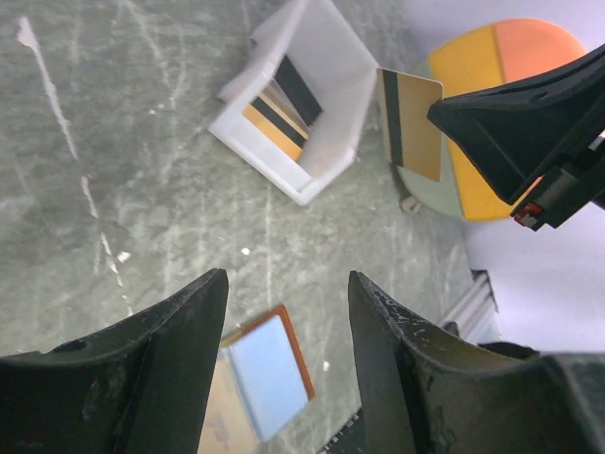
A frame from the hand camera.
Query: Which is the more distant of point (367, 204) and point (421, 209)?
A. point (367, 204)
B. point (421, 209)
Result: B
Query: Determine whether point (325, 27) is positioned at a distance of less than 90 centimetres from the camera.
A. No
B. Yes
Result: B
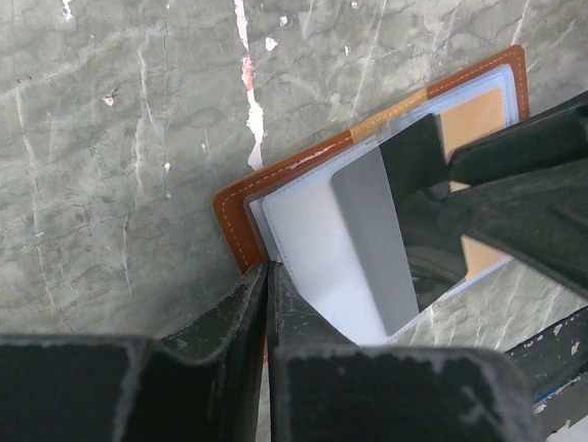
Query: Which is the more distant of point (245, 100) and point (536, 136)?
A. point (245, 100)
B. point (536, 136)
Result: B
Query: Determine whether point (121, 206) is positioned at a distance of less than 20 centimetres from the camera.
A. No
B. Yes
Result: B
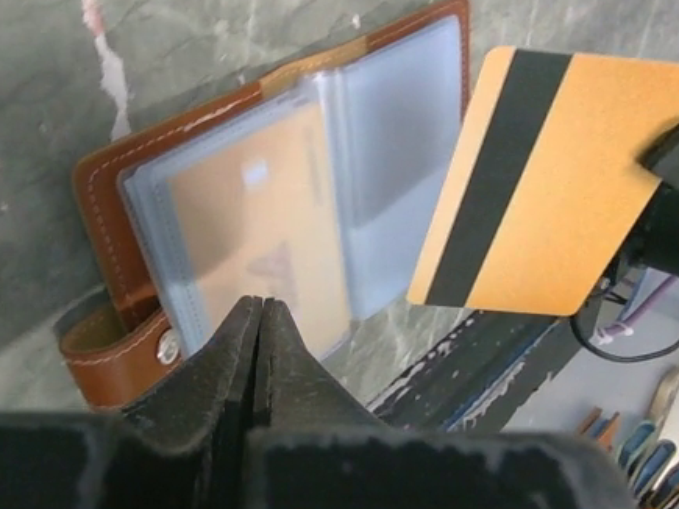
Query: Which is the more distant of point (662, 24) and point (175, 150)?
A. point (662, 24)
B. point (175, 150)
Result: A
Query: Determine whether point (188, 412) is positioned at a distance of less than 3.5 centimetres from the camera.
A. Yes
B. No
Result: B
